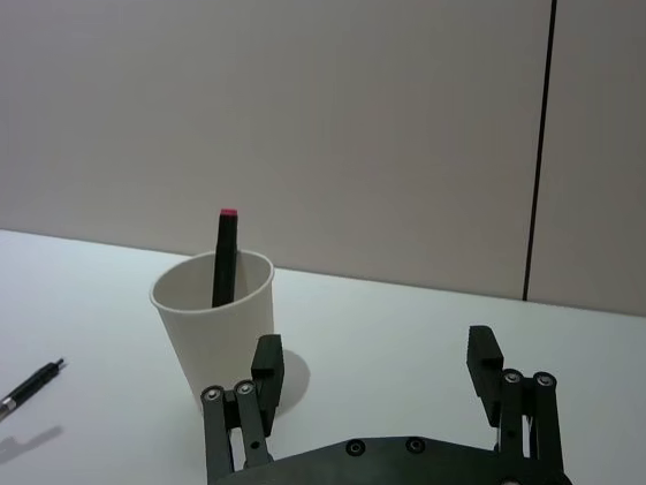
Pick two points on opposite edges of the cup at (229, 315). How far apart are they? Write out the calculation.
True size ≈ 7.6 cm
Opposite edges: (171, 342), (272, 297)
Size in pixels = sqrt((272 - 171)^2 + (342 - 297)^2) = 111 px
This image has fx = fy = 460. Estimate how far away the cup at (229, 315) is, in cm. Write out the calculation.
Distance = focal length * true size / size in pixels = 460 * 7.6 / 111 = 31.5 cm
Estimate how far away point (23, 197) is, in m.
0.662
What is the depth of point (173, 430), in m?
0.352
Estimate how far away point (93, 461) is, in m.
0.330
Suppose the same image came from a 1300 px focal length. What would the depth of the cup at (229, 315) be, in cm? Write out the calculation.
Distance = focal length * true size / size in pixels = 1300 * 7.6 / 111 = 89.0 cm
